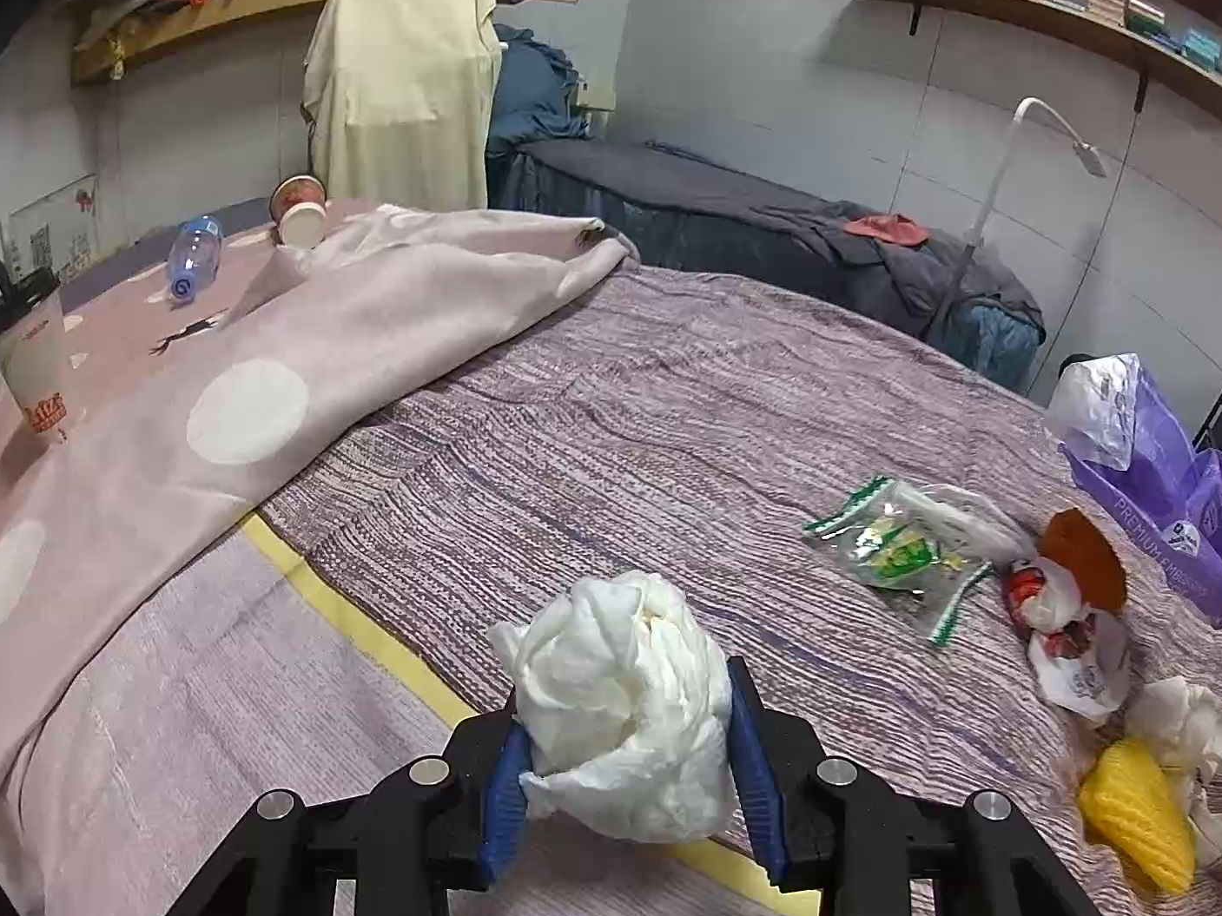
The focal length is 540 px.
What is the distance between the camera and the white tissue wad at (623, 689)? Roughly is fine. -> 10 cm.
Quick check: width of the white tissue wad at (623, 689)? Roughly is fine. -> 4 cm.
